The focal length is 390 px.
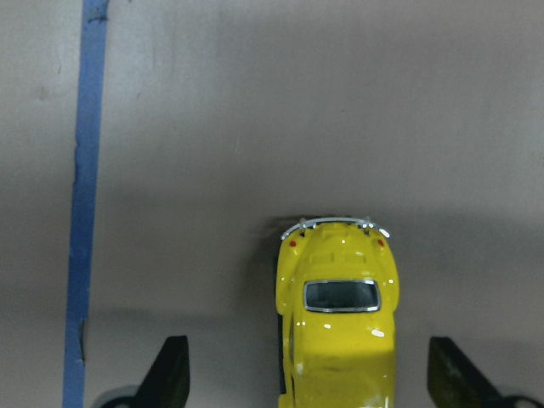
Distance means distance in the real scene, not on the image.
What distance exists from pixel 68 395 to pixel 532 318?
212 millimetres

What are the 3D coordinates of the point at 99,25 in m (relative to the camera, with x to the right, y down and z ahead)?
(-0.070, -0.072, 0.157)

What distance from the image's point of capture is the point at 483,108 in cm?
15.6

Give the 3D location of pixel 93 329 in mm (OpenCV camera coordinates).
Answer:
(-82, 56, 178)

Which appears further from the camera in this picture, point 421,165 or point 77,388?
point 77,388

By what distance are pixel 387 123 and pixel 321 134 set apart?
0.026 metres

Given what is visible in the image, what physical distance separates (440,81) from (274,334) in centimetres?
12.6

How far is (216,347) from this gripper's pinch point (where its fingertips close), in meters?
0.042

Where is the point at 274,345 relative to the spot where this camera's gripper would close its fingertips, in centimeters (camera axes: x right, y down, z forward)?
(-1.3, 0.5, 1.5)

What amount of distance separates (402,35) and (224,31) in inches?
2.74

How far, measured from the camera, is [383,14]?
15.2 cm

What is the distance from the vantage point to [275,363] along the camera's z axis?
0.177 m

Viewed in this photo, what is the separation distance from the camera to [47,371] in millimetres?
182

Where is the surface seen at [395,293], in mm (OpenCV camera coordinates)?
(45, 33, 146)

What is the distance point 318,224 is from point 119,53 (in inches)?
4.16

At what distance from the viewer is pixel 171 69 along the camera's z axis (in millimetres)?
159

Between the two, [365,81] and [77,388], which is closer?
[365,81]

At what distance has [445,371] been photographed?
0.423ft

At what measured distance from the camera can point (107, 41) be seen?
0.519 feet

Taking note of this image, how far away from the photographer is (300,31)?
15.5cm

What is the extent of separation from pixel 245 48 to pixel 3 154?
112 millimetres

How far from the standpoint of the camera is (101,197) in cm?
16.8

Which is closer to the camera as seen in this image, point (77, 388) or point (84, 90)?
point (84, 90)

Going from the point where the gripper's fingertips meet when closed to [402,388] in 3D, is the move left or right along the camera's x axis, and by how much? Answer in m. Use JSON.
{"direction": "right", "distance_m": 0.045}

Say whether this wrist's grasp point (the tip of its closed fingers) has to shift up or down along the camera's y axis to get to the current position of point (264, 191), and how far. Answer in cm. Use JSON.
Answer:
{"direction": "up", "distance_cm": 6.3}
